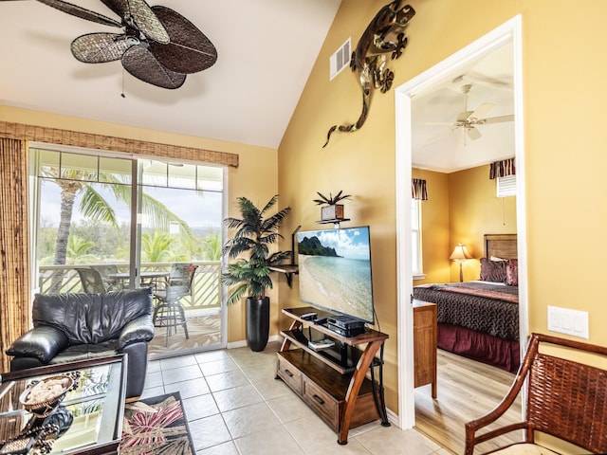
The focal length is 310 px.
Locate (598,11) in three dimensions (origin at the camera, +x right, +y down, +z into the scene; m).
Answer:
(1.27, -0.93, 1.32)

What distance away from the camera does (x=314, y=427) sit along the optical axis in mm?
2254

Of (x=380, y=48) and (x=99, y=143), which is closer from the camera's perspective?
(x=380, y=48)

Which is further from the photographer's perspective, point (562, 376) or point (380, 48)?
point (380, 48)

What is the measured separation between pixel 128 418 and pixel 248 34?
357cm

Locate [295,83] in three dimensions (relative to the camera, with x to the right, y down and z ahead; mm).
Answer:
(-97, -1732, 3695)

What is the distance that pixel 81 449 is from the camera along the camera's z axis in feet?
4.62

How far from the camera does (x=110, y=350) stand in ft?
9.09

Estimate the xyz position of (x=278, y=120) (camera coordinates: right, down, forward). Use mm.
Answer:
(-334, -1417, 4070)

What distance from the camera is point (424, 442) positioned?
2094mm

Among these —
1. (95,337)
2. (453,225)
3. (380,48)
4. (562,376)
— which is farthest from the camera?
(453,225)

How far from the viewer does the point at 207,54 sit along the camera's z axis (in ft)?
6.95

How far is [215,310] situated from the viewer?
13.4 feet

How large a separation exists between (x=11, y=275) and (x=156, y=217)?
1419 mm

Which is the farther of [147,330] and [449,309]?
[449,309]

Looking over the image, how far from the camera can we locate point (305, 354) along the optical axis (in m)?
2.97

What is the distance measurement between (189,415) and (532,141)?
2.95m

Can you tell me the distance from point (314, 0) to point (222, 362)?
3937 millimetres

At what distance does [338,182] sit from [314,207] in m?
0.56

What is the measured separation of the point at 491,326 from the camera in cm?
327

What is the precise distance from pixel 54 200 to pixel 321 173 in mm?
2907

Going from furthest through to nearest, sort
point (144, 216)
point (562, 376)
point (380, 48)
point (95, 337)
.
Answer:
point (144, 216)
point (95, 337)
point (380, 48)
point (562, 376)

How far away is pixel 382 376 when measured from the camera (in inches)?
93.8
